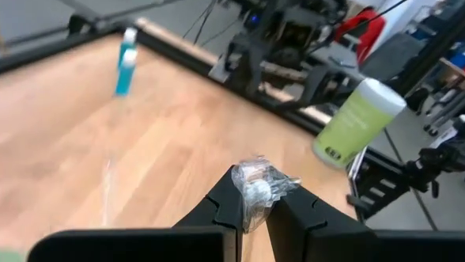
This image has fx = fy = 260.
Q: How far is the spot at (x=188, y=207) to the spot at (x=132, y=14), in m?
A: 3.206
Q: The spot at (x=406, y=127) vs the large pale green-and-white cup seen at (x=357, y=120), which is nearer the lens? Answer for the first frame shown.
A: large pale green-and-white cup seen at (x=357, y=120)
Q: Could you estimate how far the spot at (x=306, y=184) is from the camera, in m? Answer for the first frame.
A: 0.565
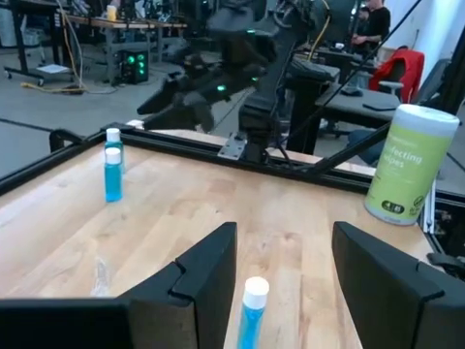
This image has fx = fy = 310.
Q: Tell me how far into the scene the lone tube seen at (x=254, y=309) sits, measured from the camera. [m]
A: 0.292
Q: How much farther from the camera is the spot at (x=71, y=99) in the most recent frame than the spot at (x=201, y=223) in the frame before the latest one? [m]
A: 3.898
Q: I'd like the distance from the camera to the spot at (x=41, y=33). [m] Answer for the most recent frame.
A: 4.743
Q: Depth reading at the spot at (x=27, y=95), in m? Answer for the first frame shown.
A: 0.426
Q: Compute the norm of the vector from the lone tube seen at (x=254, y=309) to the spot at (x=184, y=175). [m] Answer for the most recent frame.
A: 0.419
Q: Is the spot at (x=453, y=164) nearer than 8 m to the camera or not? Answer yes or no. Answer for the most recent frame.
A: Yes
